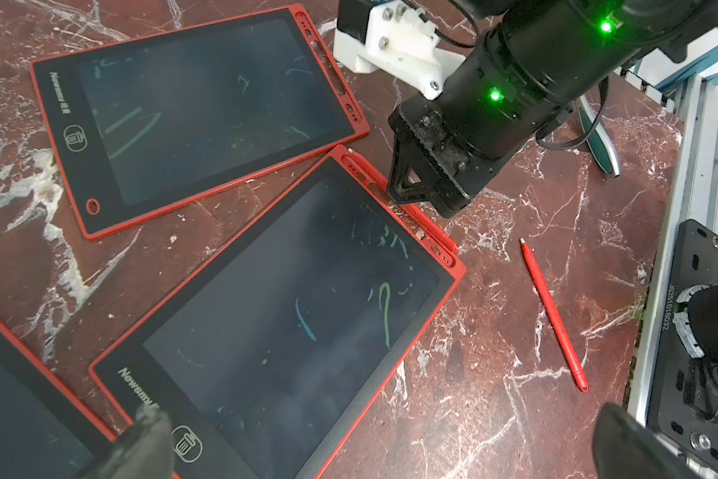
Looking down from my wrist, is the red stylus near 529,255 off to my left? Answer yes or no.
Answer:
no
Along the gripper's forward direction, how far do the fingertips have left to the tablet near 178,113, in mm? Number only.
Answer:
259
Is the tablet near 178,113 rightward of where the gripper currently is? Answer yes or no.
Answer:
no
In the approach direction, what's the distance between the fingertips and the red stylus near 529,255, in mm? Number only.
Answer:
236
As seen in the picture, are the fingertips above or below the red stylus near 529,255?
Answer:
below
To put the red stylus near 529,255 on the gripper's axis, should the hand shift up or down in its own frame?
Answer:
down
